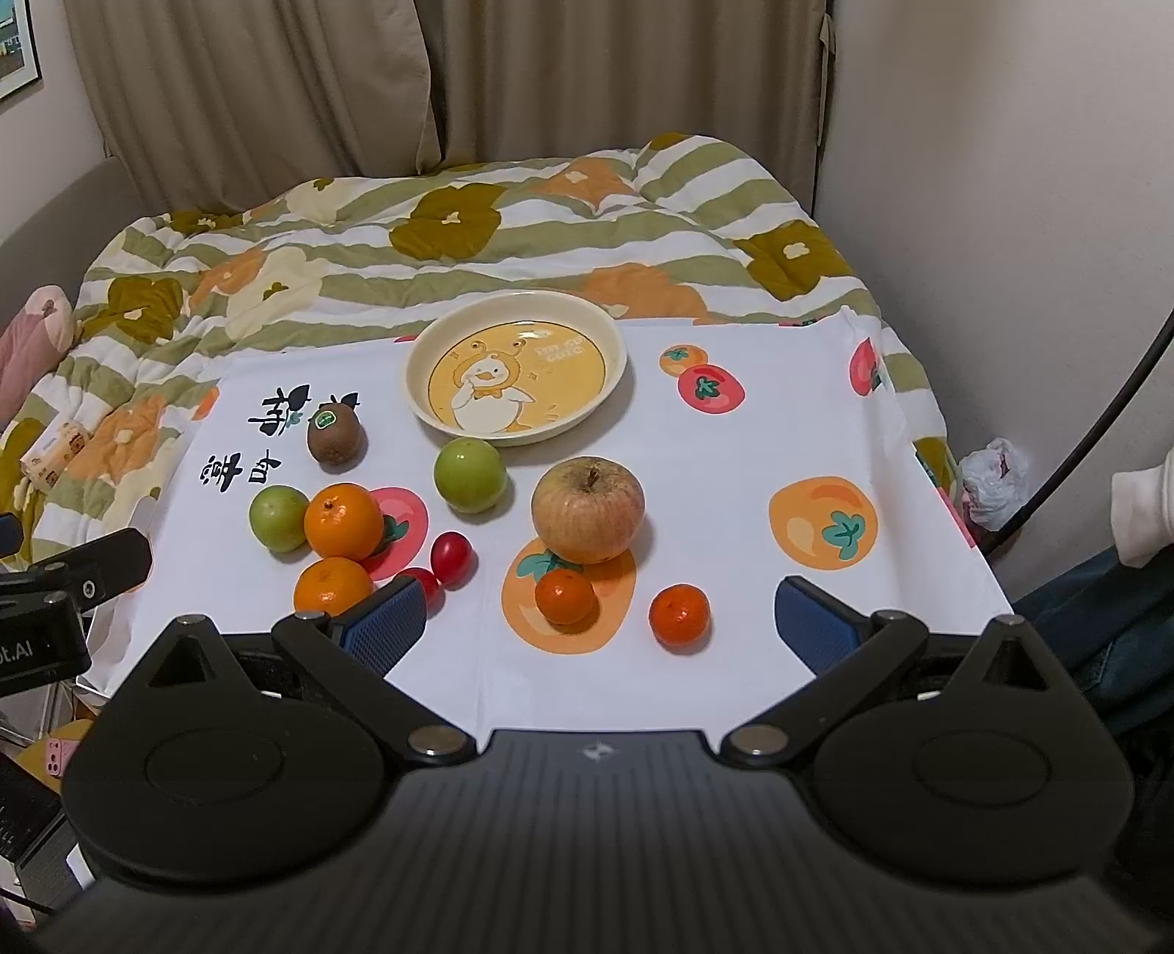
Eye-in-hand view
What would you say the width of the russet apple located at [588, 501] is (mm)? Roughly 72 millimetres.
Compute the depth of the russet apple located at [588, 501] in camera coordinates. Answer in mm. Its depth is about 336 millimetres.
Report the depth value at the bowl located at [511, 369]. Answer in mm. I'd estimate 501 millimetres.
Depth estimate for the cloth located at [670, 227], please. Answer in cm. Roughly 95 centimetres.
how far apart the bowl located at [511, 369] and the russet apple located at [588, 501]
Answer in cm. Roughly 21 centimetres in a straight line.
